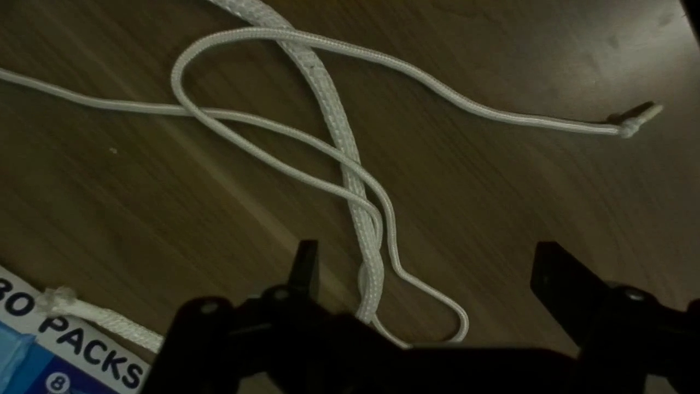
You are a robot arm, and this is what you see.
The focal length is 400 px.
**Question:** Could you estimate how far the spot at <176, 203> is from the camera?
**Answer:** 11.4 inches

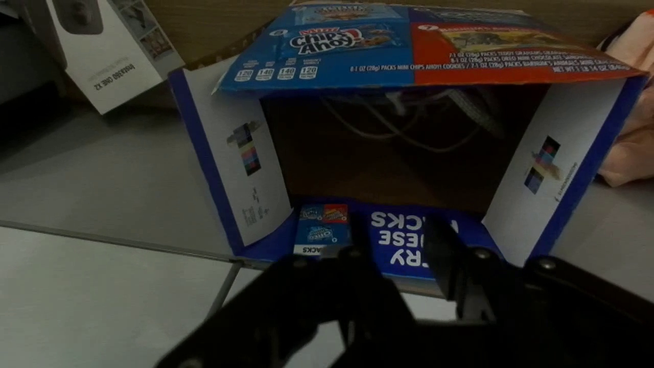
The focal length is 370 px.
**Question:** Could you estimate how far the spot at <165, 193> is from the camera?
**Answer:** 15.5 inches

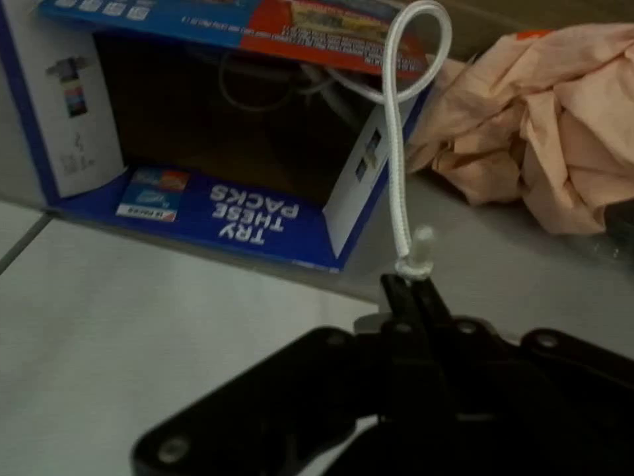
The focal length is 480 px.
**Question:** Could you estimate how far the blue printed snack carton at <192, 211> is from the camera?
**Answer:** 15.5 inches

